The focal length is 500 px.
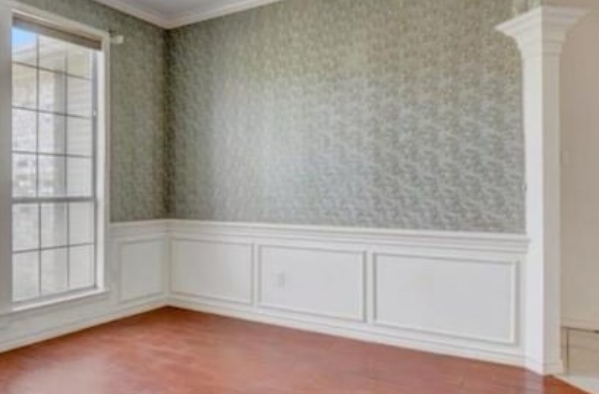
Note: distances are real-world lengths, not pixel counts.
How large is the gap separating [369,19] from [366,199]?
1.37m

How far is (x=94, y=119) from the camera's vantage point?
13.3 feet

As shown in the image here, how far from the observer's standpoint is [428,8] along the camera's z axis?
11.9 feet

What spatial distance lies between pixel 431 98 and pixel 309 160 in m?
1.05

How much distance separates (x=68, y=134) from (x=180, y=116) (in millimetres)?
1154

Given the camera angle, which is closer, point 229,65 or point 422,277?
point 422,277

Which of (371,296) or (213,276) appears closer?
(371,296)

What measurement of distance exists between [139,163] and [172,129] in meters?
0.51

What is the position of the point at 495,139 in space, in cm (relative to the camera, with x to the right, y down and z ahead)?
(129, -38, 345)

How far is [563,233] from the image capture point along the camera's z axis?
4.30 m

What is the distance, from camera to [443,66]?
3.58 metres

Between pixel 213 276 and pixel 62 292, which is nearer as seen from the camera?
pixel 62 292

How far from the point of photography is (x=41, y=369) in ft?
9.99

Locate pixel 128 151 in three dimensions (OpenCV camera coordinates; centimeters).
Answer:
(-156, -41, 434)

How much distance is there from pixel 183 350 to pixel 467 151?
95.8 inches

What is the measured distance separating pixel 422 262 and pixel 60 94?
309cm

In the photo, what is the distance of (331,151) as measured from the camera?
3.99 m

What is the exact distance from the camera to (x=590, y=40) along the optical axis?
4.20 m

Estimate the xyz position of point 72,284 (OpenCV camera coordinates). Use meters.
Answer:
(-1.88, 0.73, 3.94)

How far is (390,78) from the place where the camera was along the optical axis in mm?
3757

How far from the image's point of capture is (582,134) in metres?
4.22
